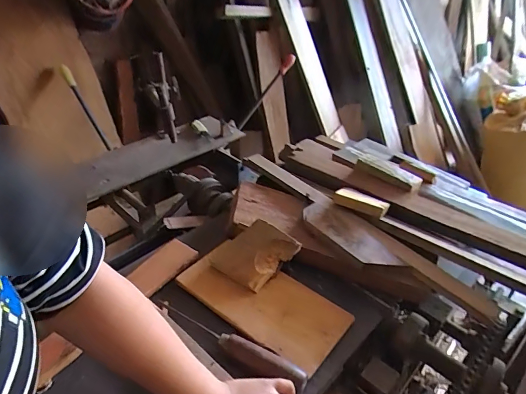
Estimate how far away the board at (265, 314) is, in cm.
61.9
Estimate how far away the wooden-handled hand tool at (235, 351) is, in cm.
55.0
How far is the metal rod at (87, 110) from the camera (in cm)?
126.7
